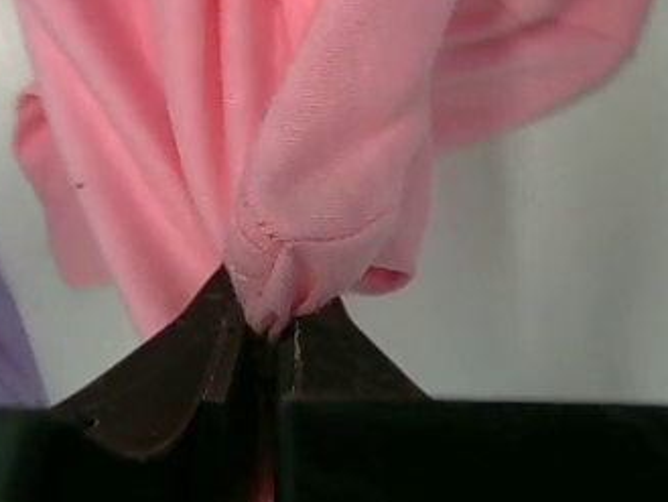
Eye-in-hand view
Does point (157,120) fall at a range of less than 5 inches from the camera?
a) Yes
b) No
b) No
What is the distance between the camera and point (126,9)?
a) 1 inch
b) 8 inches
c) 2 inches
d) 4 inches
b) 8 inches
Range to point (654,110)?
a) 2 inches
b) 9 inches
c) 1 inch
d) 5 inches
b) 9 inches
